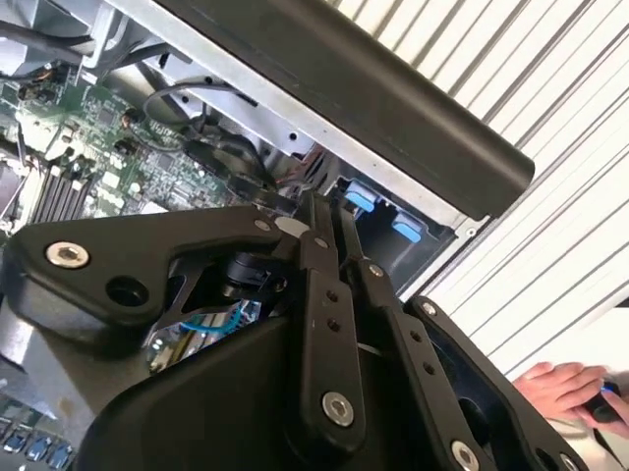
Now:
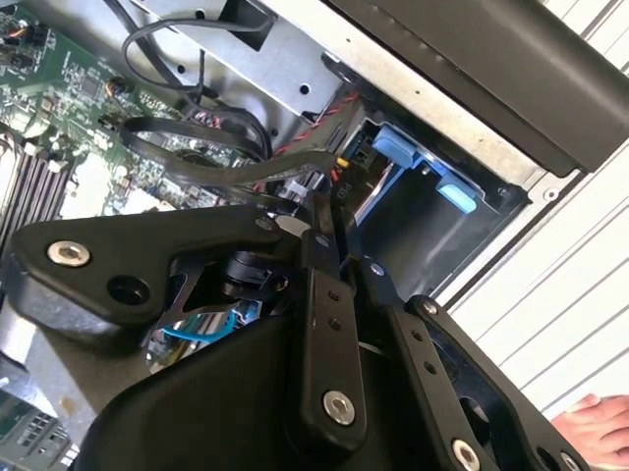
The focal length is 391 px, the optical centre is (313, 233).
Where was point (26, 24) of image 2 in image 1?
[50, 66]
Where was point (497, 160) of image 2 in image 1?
[432, 209]
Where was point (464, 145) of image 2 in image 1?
[408, 200]
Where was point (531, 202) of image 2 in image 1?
[457, 237]
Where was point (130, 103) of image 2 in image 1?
[141, 130]
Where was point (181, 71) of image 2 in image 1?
[185, 101]
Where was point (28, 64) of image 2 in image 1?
[51, 97]
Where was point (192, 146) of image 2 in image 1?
[196, 166]
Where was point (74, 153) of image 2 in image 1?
[91, 171]
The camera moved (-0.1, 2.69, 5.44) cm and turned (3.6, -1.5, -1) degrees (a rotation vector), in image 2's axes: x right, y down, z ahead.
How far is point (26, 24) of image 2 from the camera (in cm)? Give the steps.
Same point in image 1: (50, 66)
Lens distortion: small
With the camera's turn undone = (50, 66) rotated by (-3.6, 1.5, 1) degrees = (73, 93)
Shift in y = 93 - 24 = 69 px
Pixels from centre = 93 - 233 = -140 px
Depth = (focal length * move down - pixels from centre * move ahead) / shift = (391 * 2.69 - (-140) * 5.44) / 69 = (1051.79 - (-761.6)) / 69 = 1813.39 / 69 = 26.3 cm
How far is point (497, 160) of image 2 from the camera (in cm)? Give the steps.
Same point in image 1: (432, 209)
Lens distortion: small
With the camera's turn undone = (432, 209) rotated by (-3.6, 1.5, 1) degrees = (443, 236)
Shift in y = 236 - 160 = 76 px
Pixels from centre = 236 - 233 = 3 px
Depth = (focal length * move down - pixels from centre * move ahead) / shift = (391 * 2.69 - 3 * 5.44) / 76 = (1051.79 - 16.32) / 76 = 1035.47 / 76 = 13.6 cm
